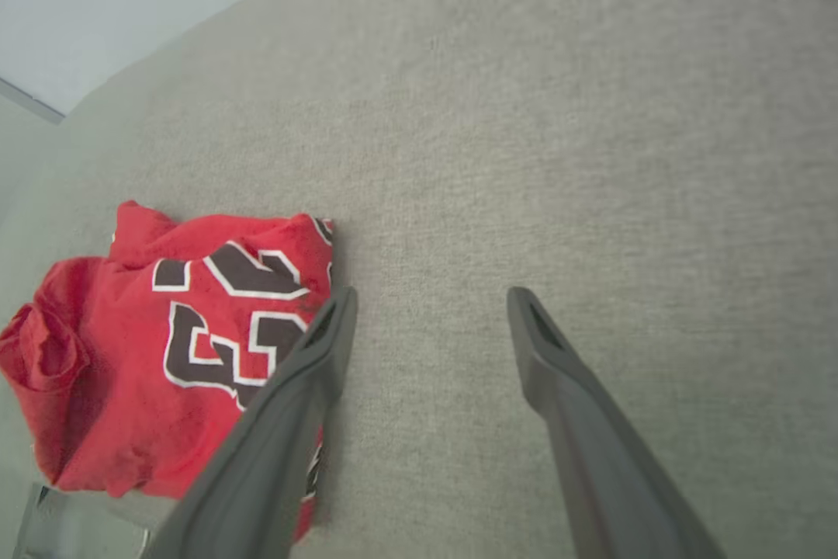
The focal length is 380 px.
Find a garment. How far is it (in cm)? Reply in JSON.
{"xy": [148, 340], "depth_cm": 18.2}
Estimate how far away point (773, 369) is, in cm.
11.5
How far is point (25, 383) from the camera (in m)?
0.19
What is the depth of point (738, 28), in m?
0.15
